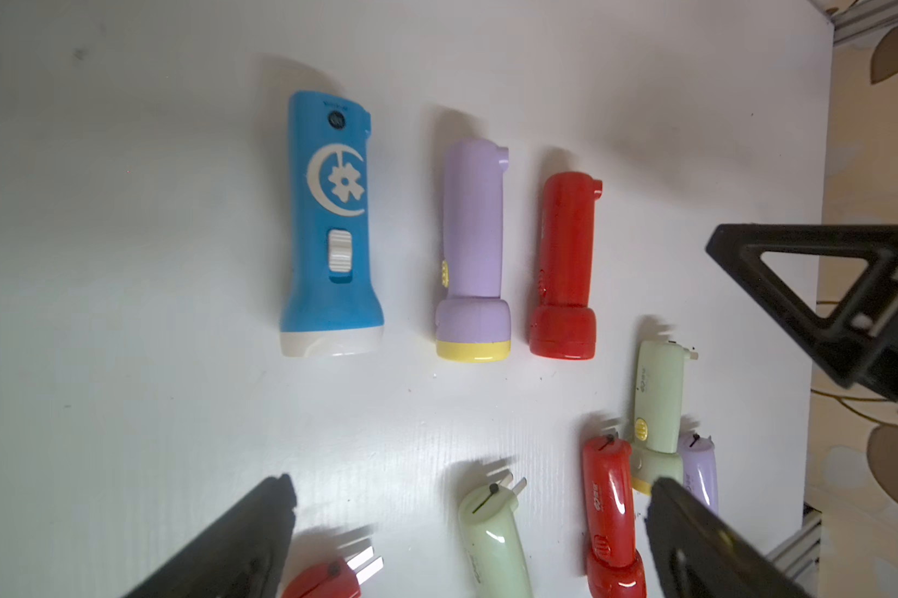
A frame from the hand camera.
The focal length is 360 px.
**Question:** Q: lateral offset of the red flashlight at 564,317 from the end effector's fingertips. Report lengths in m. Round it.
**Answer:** 0.06 metres right

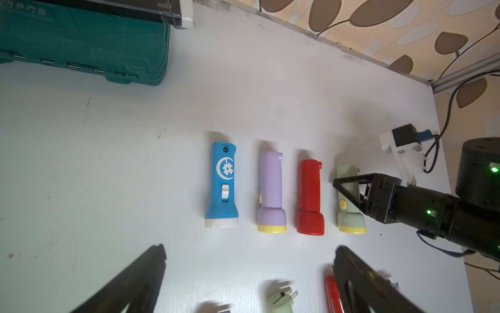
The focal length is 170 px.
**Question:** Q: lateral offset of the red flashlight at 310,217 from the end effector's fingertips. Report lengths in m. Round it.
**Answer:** 0.10 metres right

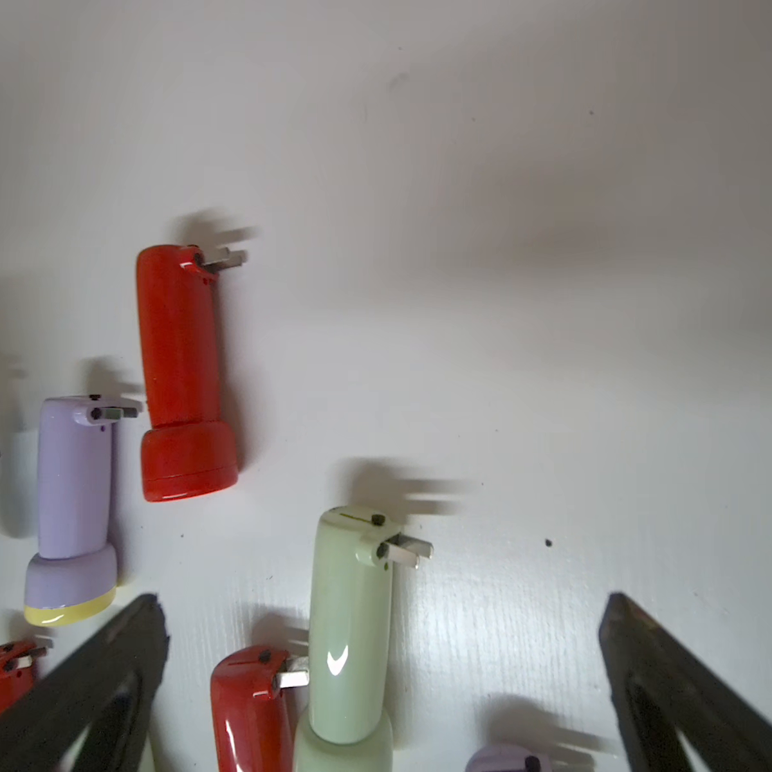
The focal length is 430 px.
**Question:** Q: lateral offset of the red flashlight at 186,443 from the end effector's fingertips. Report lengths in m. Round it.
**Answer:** 0.10 metres left

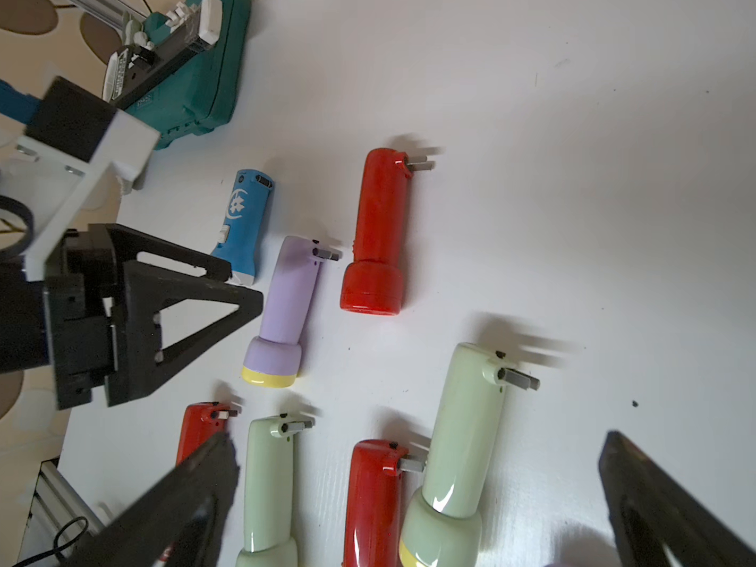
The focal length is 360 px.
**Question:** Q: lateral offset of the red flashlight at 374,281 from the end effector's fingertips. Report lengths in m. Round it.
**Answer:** 0.03 metres left

